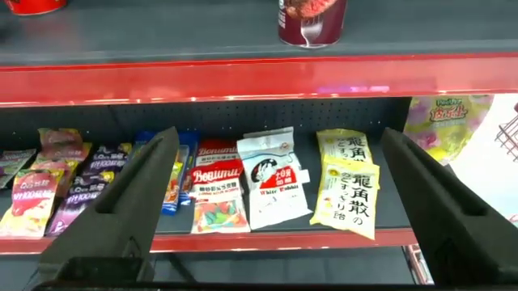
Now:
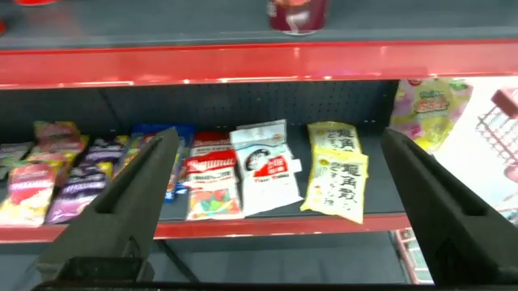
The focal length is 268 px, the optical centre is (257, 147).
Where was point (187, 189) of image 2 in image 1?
[191, 200]
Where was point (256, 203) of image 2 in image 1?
[262, 216]
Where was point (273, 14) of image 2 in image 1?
[284, 25]
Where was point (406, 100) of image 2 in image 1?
[421, 108]
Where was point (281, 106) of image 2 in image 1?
[288, 113]
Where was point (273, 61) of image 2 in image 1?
[284, 77]
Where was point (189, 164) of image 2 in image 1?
[194, 174]
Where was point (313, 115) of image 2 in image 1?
[322, 122]
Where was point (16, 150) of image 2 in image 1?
[20, 158]
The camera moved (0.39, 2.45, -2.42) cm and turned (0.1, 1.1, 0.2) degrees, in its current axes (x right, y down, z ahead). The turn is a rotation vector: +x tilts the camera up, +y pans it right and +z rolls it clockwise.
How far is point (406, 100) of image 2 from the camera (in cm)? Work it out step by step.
Same point in image 1: (421, 108)
Lens distortion: small
Corrected for the turn = (421, 108) rotated by (-0.1, -1.1, -0.2) degrees = (414, 108)
Disparity in x = 414 - 406 = 8 px, too small to triangulate
Estimated depth: about 65.4 cm
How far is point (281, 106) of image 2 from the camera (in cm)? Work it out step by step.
Same point in image 1: (288, 113)
Lens distortion: small
Corrected for the turn = (288, 113) rotated by (-0.1, -1.1, -0.2) degrees = (283, 113)
Disparity in y = 113 - 106 = 7 px, too small to triangulate
Estimated depth: about 73.3 cm
